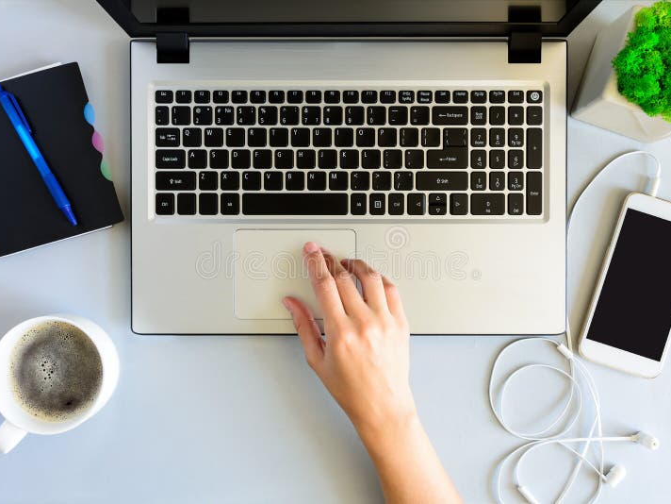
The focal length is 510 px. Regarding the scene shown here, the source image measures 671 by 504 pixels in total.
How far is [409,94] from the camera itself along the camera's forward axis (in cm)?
66

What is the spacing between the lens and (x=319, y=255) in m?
0.65

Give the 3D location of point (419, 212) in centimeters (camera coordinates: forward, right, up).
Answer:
(66, 11, 5)

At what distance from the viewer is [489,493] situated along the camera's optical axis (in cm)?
70

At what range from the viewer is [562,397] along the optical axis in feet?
2.35

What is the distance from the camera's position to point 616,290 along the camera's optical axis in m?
0.70

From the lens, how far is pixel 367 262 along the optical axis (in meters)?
0.66

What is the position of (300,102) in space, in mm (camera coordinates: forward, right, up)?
(659, -45, 192)

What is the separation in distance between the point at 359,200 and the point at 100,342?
14.6 inches

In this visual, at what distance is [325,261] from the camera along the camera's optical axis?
66 cm

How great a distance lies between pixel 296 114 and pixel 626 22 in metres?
0.41

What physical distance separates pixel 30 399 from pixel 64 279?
0.16 meters

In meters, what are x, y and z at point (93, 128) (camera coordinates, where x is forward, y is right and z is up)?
(0.70, -0.33, 0.17)

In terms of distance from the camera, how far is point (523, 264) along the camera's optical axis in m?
0.66

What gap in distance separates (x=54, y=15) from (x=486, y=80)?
593 mm

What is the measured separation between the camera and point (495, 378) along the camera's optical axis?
28.0 inches

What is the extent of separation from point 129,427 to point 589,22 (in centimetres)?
84

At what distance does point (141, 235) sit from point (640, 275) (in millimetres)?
668
